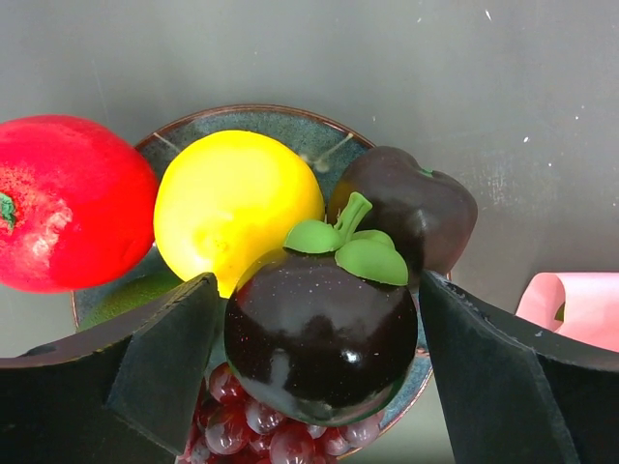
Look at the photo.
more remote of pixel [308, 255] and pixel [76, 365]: Pixel [308, 255]
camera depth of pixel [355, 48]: 0.211m
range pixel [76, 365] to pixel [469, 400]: 0.093m
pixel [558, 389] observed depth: 0.063m
